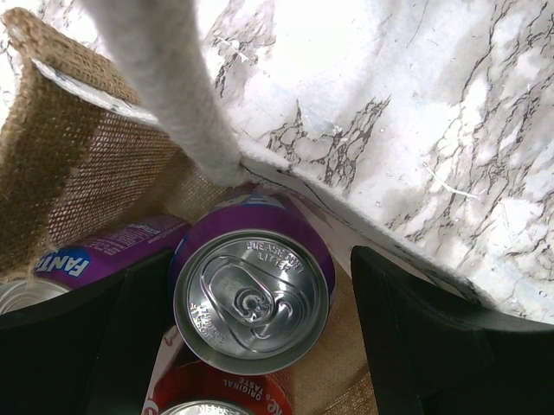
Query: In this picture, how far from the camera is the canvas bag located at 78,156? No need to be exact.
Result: 10 centimetres.
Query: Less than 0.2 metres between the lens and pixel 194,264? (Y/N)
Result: Y.
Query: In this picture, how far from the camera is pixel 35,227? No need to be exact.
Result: 10 centimetres.
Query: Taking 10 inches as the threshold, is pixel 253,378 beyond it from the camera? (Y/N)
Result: N.
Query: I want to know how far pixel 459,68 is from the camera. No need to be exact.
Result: 21 centimetres.
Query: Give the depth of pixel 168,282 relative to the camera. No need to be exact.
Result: 12 centimetres.
